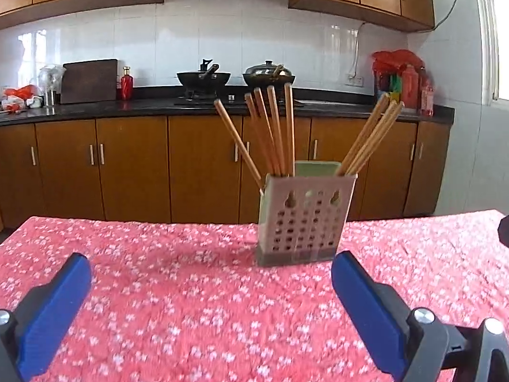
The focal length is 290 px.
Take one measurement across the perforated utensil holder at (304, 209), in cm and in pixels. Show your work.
Actual size ≈ 15.3 cm
Edge pixels: (302, 263), (311, 161)
Apparent size = √((311 − 302)² + (263 − 161)²) = 102 px
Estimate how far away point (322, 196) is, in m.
0.38
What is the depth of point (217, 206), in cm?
157.9
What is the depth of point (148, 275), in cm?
38.3
